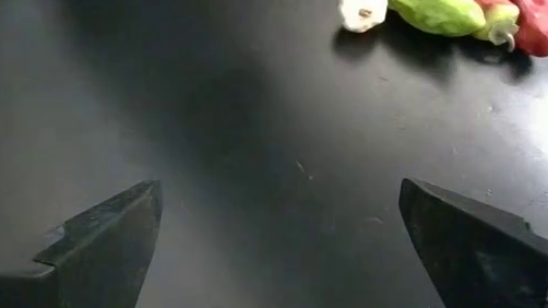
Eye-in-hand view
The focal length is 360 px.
| hand lateral shift for the green vegetable at [430, 0] (inches; positive means right) | 5.9 |
| the white garlic at [362, 7] gripper-relative location (inches; use signs: + is right and down and forward) | [3.6, -2.0, 10.1] |
| Image vertical correction to aim the fingers at the green vegetable at [430, 0] | up |
| the green vegetable at [430, 0] forward offset from the gripper tips along the gripper's axis (inches) | 9.8 |
